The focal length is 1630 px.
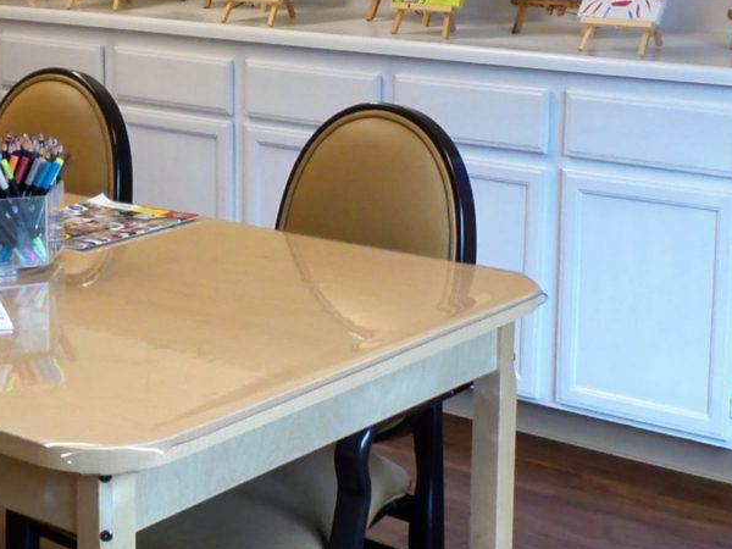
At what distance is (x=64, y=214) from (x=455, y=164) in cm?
66

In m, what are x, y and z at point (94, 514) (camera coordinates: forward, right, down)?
(1.61, -0.27, 0.24)

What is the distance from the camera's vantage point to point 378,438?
2.18 m

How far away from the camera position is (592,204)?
3644 millimetres

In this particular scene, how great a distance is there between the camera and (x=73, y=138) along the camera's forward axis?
9.78ft

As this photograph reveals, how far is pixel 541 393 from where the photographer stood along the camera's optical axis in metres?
3.82

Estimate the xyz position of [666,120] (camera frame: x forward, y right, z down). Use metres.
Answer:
(3.49, 0.63, -0.33)

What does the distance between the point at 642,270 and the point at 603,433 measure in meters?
0.45

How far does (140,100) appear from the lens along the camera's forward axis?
4360 millimetres

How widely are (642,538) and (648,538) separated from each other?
12 millimetres

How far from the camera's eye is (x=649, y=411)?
3.67m

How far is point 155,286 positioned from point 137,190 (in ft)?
7.58

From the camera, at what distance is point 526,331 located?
150 inches

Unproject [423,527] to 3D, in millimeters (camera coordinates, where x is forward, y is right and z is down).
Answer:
(2458, 81, 371)

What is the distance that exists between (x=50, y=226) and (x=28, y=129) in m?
0.85

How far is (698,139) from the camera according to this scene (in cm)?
346

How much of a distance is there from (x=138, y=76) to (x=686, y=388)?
1.67 metres

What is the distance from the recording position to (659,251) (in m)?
3.57
